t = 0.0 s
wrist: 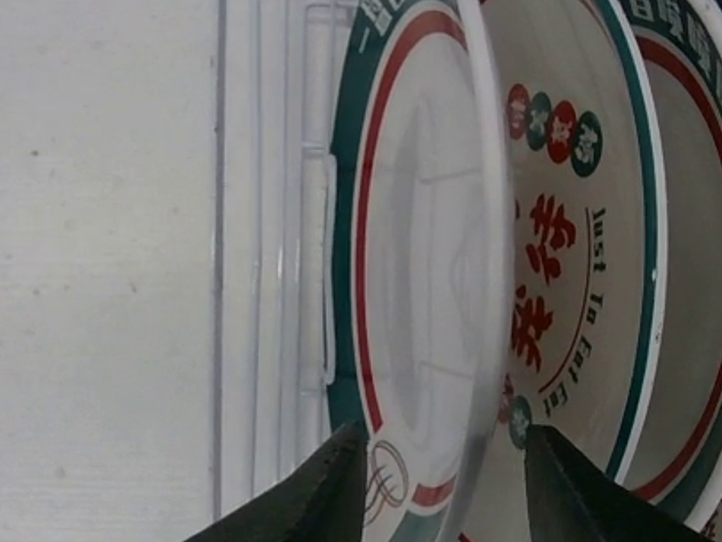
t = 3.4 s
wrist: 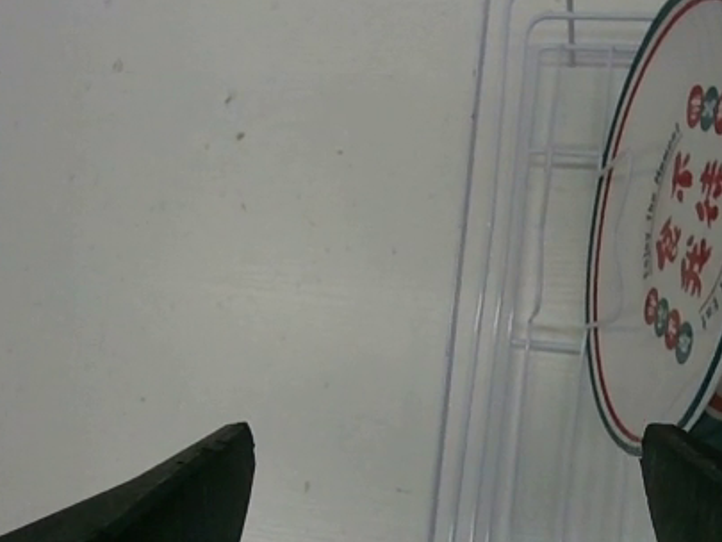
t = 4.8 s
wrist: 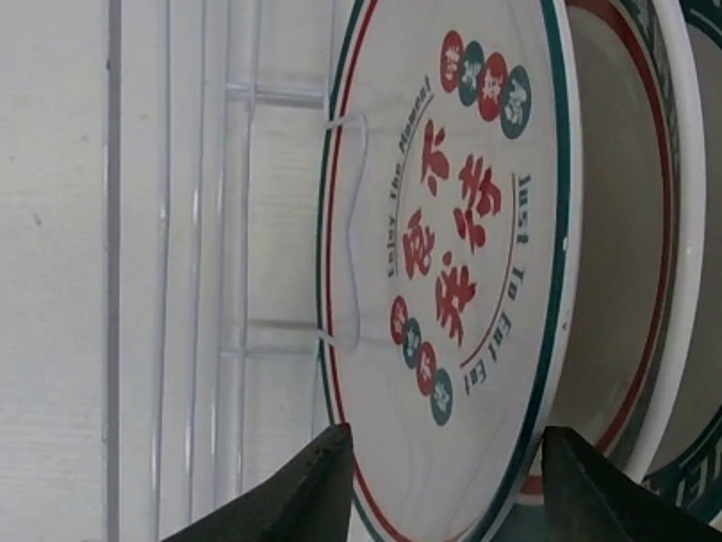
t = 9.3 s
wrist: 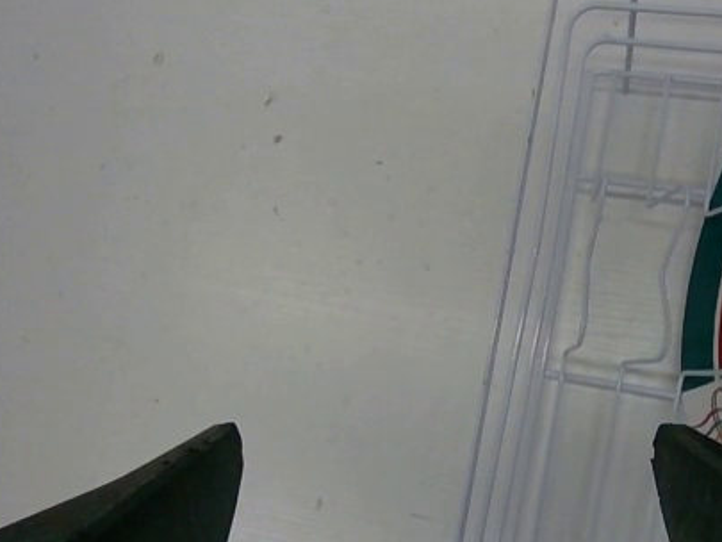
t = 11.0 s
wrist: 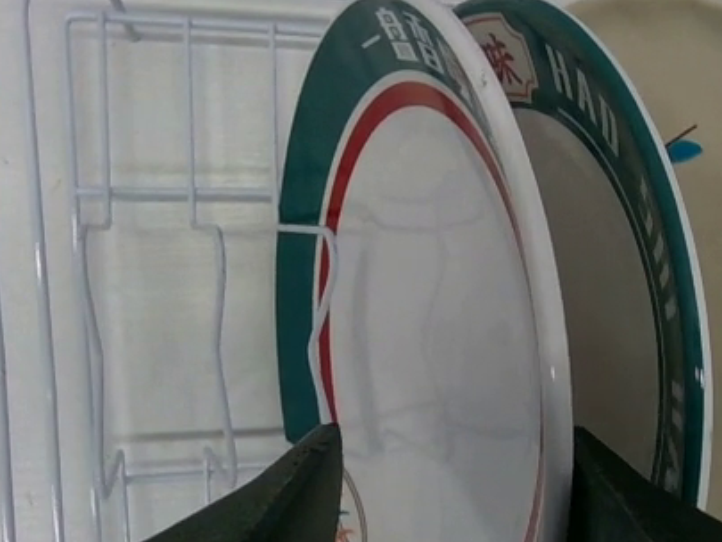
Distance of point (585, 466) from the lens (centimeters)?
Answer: 10.9 cm.
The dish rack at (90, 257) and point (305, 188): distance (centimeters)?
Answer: 9.9 cm.
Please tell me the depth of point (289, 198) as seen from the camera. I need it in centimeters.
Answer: 26.2 cm.
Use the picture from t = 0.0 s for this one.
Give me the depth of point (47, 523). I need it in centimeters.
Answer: 34.0 cm.
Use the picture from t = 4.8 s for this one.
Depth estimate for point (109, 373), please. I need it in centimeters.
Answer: 32.6 cm.
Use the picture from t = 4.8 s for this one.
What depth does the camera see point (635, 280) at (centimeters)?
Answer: 15.5 cm.
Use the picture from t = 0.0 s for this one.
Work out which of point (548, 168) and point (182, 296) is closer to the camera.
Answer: Point (548, 168).
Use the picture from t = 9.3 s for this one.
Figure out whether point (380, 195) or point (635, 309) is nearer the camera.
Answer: Point (635, 309).
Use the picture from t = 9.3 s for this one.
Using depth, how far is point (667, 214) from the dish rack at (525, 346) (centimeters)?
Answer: 11.0 cm.
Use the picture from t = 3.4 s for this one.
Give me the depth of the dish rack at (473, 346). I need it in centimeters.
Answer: 41.4 cm.
